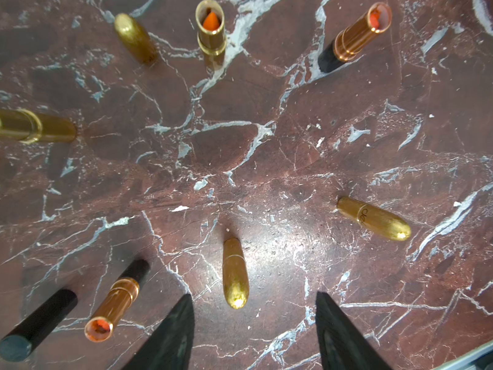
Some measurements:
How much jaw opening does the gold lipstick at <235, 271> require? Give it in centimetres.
1.8 centimetres
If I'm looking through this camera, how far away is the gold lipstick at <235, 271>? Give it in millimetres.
148 millimetres
